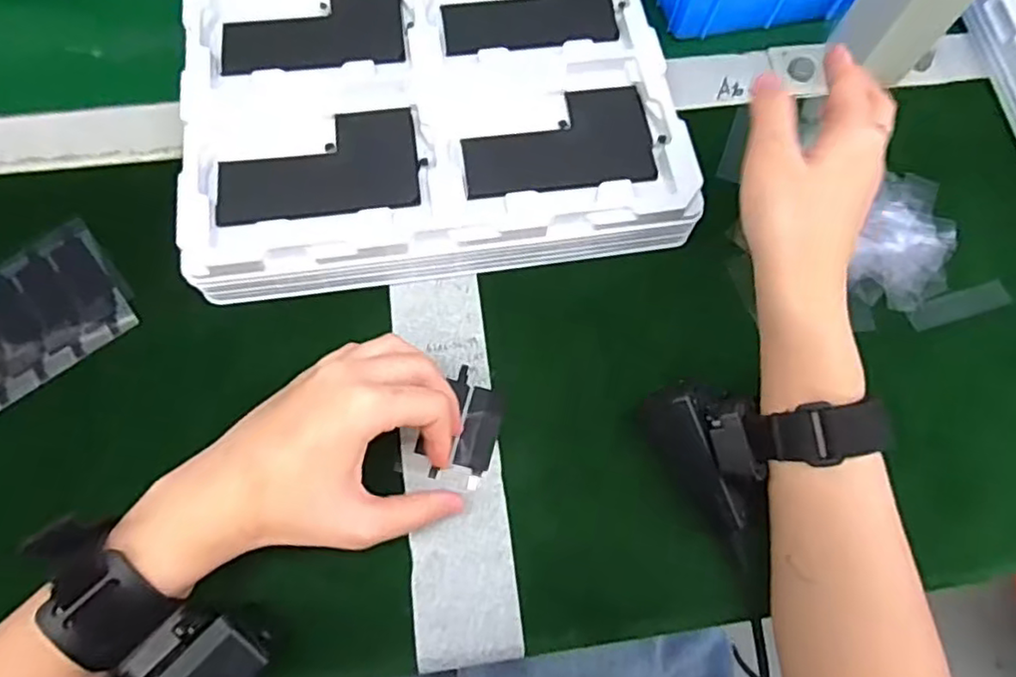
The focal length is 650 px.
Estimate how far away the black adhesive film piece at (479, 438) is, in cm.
34.0
